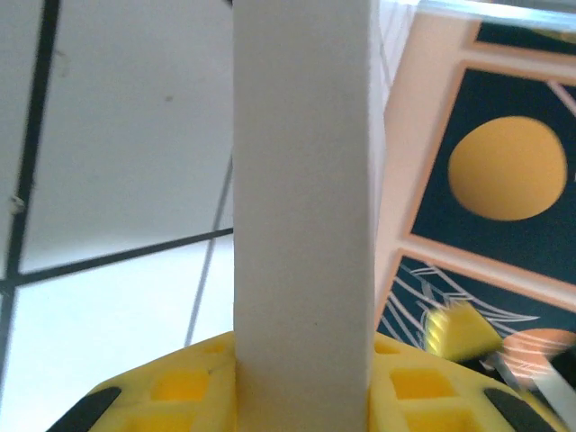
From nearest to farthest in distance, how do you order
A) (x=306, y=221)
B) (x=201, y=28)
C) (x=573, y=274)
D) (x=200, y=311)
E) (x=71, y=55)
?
1. (x=306, y=221)
2. (x=71, y=55)
3. (x=201, y=28)
4. (x=200, y=311)
5. (x=573, y=274)

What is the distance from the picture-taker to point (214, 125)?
0.500 feet

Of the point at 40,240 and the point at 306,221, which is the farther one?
the point at 40,240

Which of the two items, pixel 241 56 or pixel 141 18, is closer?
pixel 241 56

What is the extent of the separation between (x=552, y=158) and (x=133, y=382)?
0.719 metres

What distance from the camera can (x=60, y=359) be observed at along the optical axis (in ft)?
0.371

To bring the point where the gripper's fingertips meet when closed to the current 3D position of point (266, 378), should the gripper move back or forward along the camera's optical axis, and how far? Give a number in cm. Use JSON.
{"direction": "back", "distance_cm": 3.1}

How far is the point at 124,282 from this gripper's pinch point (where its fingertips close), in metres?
0.072

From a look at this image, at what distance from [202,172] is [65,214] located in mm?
66

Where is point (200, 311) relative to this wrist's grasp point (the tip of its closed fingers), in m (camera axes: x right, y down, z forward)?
(-0.049, 0.018, 0.104)

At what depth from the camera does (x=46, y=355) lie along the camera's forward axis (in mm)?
107

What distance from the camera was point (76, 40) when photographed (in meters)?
0.086

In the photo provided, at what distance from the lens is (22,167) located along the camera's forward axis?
83 mm

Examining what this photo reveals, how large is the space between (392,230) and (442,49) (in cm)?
33.2

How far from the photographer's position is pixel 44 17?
0.254ft

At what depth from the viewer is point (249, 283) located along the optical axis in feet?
0.208

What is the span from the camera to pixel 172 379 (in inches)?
2.57

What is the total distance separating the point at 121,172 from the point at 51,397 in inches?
3.01

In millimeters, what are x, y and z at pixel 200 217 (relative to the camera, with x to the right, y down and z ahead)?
(-40, 0, 165)

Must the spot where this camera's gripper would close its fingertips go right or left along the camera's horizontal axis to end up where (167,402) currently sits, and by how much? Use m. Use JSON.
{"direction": "left", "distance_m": 0.021}

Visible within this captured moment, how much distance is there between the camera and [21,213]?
0.086m

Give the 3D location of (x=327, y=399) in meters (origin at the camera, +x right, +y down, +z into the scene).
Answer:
(0.007, 0.031, 0.062)

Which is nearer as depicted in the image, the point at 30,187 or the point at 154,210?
the point at 30,187

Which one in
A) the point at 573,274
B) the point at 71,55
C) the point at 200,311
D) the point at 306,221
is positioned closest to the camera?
the point at 306,221

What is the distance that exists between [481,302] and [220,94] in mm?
656

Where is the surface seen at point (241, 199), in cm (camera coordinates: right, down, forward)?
(-0.8, -0.3, 6.3)
